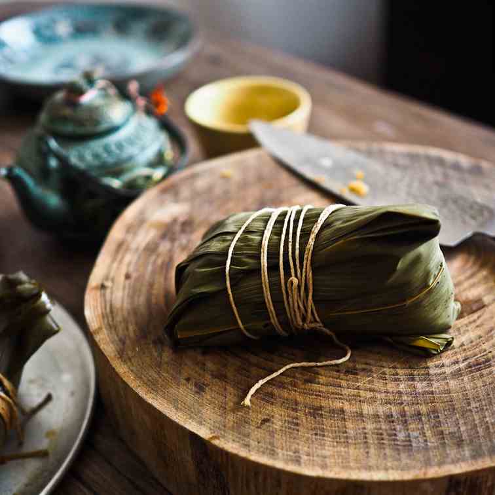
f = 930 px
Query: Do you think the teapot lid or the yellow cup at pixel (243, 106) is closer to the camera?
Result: teapot lid
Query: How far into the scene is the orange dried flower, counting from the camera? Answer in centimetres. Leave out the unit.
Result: 60.7
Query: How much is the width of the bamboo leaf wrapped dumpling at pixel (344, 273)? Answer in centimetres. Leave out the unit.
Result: 5.6
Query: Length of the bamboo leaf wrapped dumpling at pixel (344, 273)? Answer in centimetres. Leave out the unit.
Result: 12.9
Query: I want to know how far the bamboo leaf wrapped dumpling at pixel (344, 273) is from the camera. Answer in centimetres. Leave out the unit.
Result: 43.9
